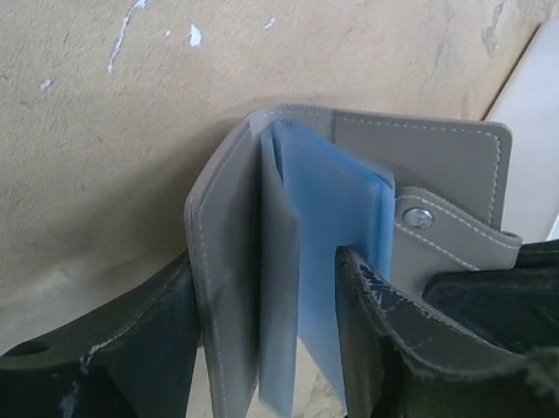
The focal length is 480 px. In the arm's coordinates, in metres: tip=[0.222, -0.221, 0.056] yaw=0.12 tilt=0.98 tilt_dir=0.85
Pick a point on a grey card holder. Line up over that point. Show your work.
Grey card holder: at (447, 165)
Going straight down, the gripper lands at: (270, 256)
Gap right in the image ~ 0.049 m
Gap up in the image ~ 0.026 m
Image right, in the arm's axes = (cos(yaw), sin(yaw)) = (cos(0.12), sin(0.12)) = (0.993, 0.120)
Image up, in the arm's axes = (-sin(yaw), cos(yaw)) = (-0.120, 0.993)
Move = gap right * image right + gap up * image up = 0.049 * (0.993, 0.120) + 0.026 * (-0.120, 0.993) = (0.046, 0.032) m
New position = tip + move = (0.222, -0.221) + (0.046, 0.032) = (0.268, -0.189) m
Length of the move = sqrt(0.046**2 + 0.032**2) = 0.056 m
Already lined up (within 0.02 m)? 0.056 >= 0.02, so no
